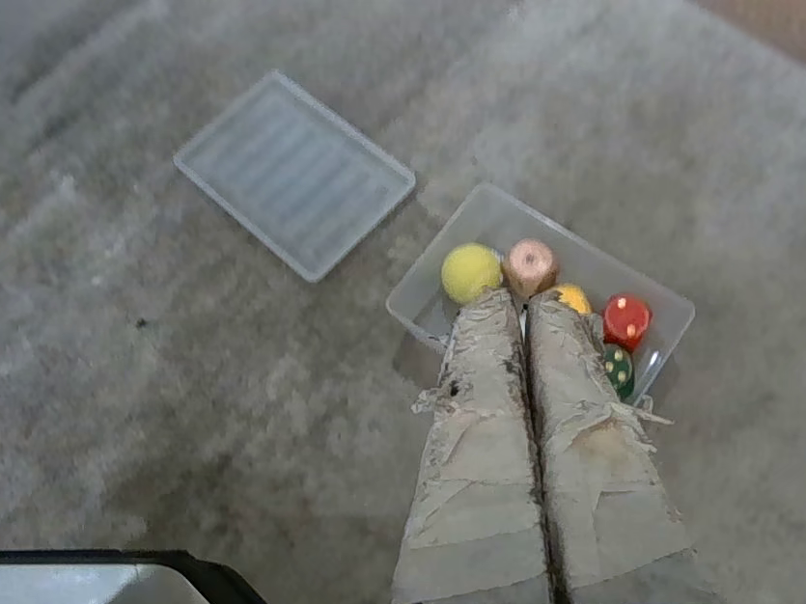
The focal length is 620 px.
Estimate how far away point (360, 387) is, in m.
0.68
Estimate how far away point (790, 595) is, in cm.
58.6
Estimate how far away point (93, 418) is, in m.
0.68
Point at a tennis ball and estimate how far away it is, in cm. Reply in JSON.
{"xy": [470, 263], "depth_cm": 64.9}
